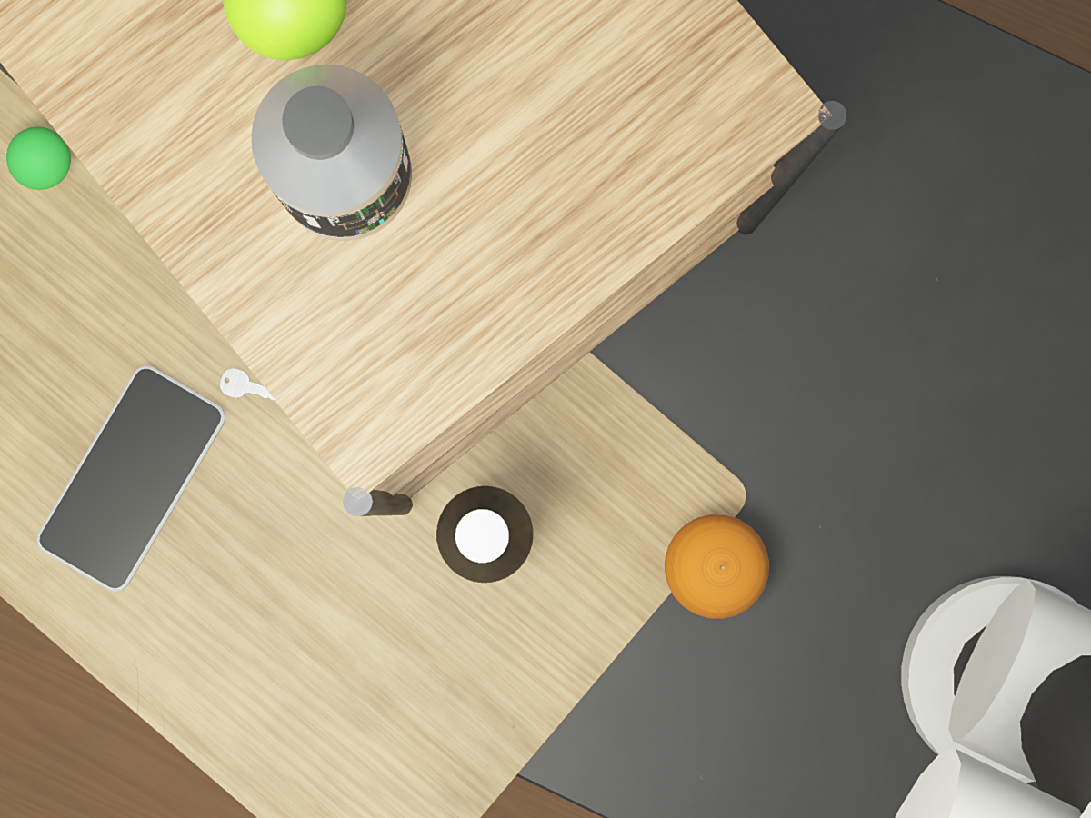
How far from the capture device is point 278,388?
1016mm

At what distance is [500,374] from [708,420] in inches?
16.37

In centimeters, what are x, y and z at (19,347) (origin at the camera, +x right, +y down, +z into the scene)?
(-36.1, -4.2, 140.5)

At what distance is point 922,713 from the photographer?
1.368 meters

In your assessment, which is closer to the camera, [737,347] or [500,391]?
[500,391]

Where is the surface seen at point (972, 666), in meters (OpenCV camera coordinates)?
(0.260, 0.157, 1.247)

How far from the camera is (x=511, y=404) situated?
4.595ft

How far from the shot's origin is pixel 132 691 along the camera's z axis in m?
1.394

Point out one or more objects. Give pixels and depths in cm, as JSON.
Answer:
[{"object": "phone", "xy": [131, 478], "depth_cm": 139.3}, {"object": "bottle", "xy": [333, 152], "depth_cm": 88.6}]

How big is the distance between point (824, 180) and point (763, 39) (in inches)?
15.81

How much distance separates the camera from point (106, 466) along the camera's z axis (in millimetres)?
1393

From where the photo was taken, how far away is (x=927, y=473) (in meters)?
1.411

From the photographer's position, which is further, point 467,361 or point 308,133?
point 467,361

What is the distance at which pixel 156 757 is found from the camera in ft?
6.854

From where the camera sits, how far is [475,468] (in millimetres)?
1405

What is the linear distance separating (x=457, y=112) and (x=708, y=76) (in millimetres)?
127

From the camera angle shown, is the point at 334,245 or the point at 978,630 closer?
the point at 334,245

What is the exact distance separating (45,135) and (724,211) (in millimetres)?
474
